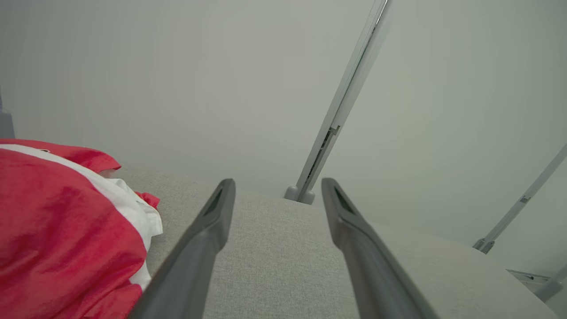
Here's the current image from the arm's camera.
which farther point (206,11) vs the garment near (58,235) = point (206,11)
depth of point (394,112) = 722 mm
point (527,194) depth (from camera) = 928 mm
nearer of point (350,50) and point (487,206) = point (350,50)
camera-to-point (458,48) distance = 649 mm
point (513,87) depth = 717 mm
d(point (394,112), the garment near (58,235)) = 820 mm
